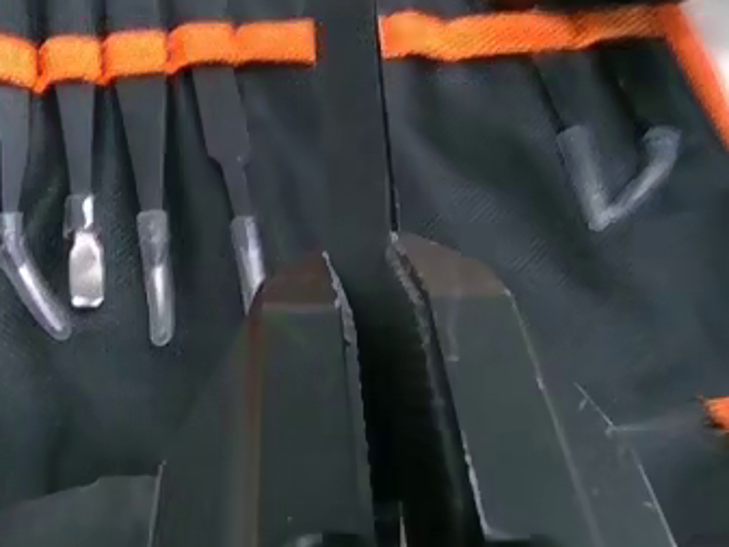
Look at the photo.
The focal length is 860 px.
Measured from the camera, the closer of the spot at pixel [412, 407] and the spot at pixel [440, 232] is the spot at pixel [412, 407].
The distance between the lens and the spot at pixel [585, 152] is 7.1 inches.
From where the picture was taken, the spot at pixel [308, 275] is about 3.4 inches away.
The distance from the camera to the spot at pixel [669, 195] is 7.1 inches.
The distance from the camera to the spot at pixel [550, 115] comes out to 7.3 inches.
